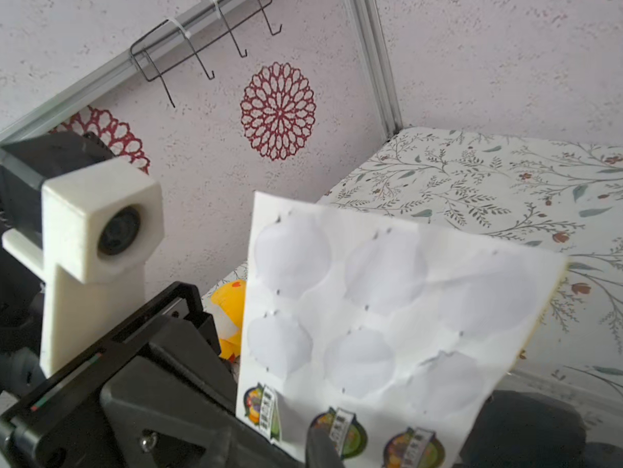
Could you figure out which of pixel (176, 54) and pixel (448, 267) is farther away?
Pixel (176, 54)

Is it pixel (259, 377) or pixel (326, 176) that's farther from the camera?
Pixel (326, 176)

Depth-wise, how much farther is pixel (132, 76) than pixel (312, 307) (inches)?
16.8 inches

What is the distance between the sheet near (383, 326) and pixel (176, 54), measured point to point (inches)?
23.0 inches

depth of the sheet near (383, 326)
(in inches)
4.1 inches

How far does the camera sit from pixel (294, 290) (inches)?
4.2 inches

